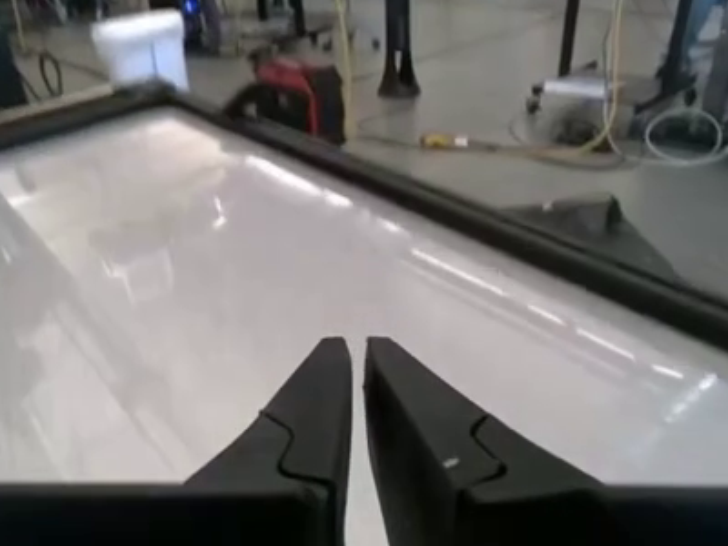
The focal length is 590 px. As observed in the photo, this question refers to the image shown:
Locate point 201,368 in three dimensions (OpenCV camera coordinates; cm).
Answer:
(-8.4, 4.9, 29.6)

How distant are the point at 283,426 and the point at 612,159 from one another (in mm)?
2871

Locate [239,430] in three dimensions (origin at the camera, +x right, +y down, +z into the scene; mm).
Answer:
(-57, 71, 260)

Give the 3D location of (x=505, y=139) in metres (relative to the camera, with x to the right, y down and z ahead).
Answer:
(0.645, -0.623, 2.810)

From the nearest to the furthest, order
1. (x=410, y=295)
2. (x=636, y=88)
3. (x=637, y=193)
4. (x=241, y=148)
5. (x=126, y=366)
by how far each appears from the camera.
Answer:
1. (x=126, y=366)
2. (x=410, y=295)
3. (x=241, y=148)
4. (x=637, y=193)
5. (x=636, y=88)

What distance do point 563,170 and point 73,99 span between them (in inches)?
88.09

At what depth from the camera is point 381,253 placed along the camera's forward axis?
387 mm

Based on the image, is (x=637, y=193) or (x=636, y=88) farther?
(x=636, y=88)

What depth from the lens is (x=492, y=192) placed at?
2.409 m

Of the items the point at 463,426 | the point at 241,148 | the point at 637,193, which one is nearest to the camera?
the point at 463,426

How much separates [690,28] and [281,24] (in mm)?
2556

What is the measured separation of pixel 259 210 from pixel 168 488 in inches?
16.70

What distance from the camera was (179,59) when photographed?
2889 mm

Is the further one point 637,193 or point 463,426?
point 637,193

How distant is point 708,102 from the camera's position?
3.018 metres

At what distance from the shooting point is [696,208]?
7.487 ft

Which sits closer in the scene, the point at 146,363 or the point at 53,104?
the point at 146,363

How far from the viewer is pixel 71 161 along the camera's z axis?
549mm

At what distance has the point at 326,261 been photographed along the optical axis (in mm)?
381

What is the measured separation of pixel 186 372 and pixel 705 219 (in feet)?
7.650

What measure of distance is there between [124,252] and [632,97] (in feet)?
10.295

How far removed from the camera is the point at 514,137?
9.281ft

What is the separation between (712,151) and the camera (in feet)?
8.903
